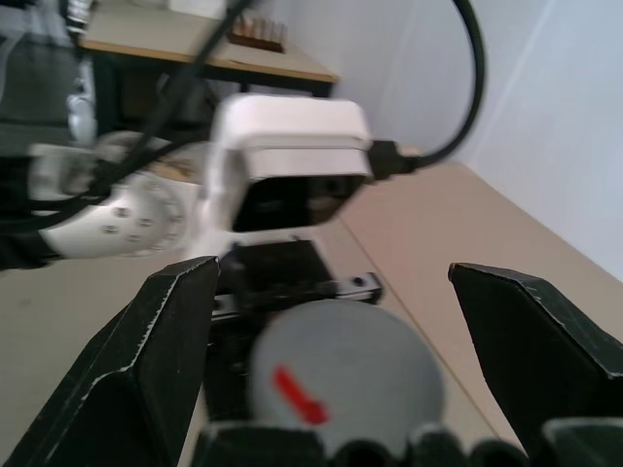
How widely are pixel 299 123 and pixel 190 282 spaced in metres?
0.057

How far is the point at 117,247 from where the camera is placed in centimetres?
21.9

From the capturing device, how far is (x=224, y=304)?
140 millimetres

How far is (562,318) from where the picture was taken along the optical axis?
6.6 cm

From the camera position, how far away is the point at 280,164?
0.109 metres

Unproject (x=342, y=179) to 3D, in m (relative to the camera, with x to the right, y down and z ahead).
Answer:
(0.011, -0.016, 0.120)

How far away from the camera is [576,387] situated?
62 millimetres

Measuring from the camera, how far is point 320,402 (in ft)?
0.290

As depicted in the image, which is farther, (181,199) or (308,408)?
(181,199)

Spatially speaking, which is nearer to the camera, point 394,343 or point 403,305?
point 394,343

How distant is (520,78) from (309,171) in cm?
78.1

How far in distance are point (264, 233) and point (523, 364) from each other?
10.3 cm

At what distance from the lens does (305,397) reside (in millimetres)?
89

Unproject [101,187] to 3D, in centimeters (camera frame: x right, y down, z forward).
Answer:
(-9.7, -2.2, 18.1)

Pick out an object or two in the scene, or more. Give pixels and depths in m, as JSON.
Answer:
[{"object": "lid", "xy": [341, 374], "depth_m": 0.093}]

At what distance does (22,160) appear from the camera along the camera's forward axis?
0.665ft

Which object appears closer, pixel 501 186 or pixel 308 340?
pixel 308 340

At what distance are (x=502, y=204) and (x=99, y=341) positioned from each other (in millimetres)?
805
